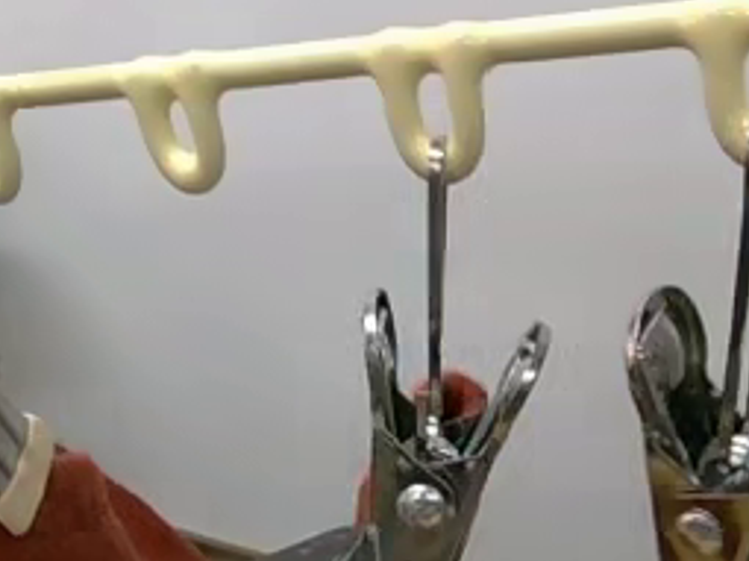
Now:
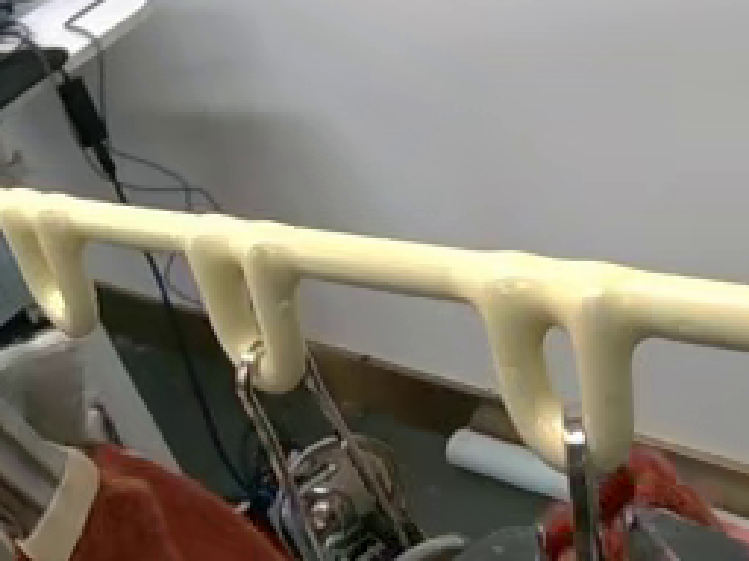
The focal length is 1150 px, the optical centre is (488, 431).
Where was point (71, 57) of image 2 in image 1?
out of view
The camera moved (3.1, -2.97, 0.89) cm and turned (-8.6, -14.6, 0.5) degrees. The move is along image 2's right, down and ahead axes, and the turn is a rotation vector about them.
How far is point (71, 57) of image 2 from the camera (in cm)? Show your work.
Same point in image 1: out of view, so can't triangulate
Depth ≈ 102.1 cm
